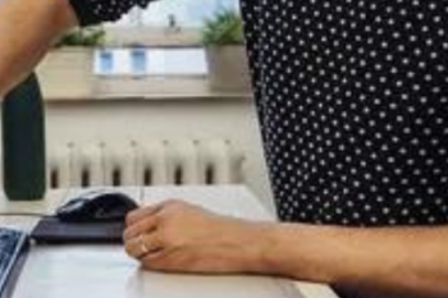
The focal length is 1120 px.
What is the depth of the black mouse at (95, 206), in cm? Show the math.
Endpoints: (55, 209), (138, 206)
Actual size ≈ 9.5 cm
Size in pixels = √((138 − 55)² + (209 − 206)²) = 83 px
Depth = focal length × actual size / size in pixels = 1120 × 9.5 / 83 = 128.2 cm
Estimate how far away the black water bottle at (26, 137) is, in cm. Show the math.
Endpoints: (26, 77), (29, 201)
Actual size ≈ 18.2 cm
Size in pixels = √((29 − 26)² + (201 − 77)²) = 124 px
Depth = focal length × actual size / size in pixels = 1120 × 18.2 / 124 = 164.4 cm
